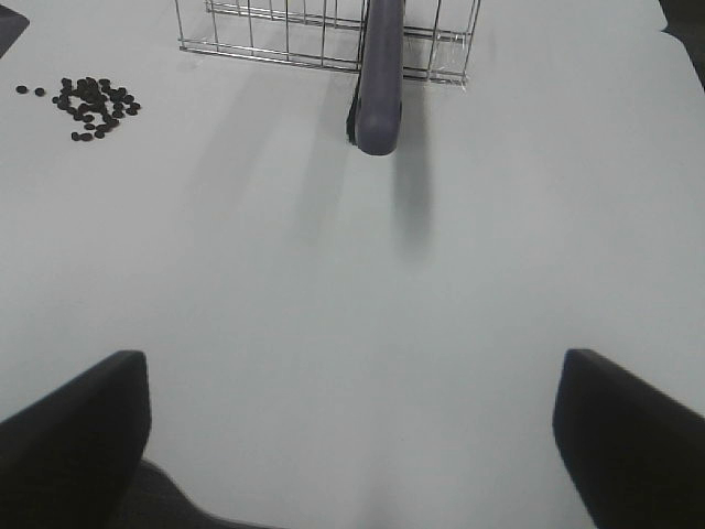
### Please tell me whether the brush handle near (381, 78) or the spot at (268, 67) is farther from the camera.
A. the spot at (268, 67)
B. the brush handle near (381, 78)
A.

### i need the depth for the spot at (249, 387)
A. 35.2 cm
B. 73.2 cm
A.

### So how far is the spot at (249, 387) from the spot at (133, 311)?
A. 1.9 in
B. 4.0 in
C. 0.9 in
B.

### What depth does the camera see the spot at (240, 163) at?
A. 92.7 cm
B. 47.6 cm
B.

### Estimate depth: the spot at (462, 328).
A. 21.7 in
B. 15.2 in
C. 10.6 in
B.

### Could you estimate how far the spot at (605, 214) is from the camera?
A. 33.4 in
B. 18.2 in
B.

